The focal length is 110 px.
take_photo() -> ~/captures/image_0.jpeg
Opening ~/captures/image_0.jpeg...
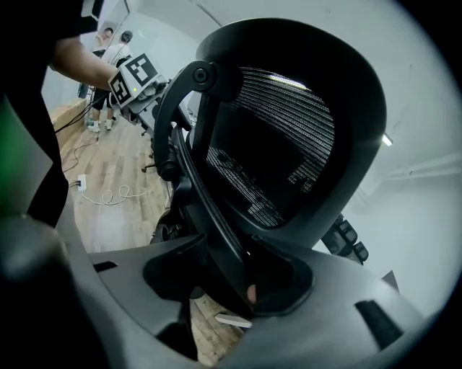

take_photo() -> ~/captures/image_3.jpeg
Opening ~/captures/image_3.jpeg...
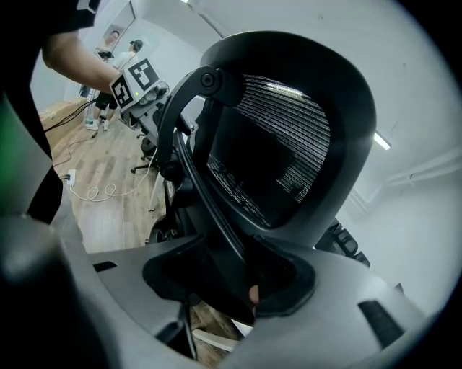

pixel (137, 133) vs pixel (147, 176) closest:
pixel (147, 176)
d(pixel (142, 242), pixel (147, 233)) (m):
0.10
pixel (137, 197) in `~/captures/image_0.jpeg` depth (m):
1.00
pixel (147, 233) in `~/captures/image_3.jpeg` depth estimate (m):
0.86
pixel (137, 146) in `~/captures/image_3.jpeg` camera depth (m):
1.58
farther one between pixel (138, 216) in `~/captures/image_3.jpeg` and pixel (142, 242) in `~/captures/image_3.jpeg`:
pixel (138, 216) in `~/captures/image_3.jpeg`
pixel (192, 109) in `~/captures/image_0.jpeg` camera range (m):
1.81
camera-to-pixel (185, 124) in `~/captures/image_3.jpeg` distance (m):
0.24
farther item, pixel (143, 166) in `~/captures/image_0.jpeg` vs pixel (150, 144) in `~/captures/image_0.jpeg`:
pixel (150, 144) in `~/captures/image_0.jpeg`
